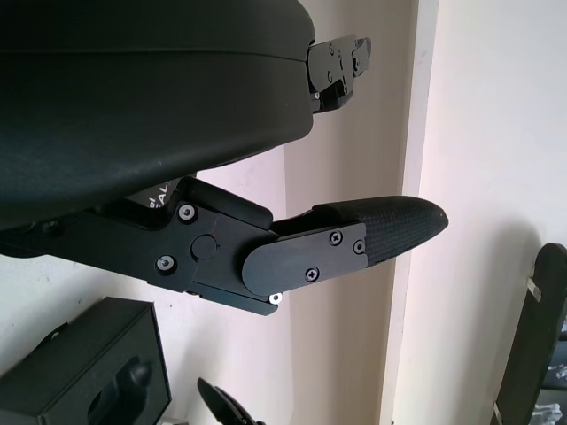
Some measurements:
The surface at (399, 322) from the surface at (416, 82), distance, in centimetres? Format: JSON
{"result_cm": 18.7}
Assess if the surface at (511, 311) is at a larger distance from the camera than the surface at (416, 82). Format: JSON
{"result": true}
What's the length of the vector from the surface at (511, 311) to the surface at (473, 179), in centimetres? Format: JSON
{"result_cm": 12.4}
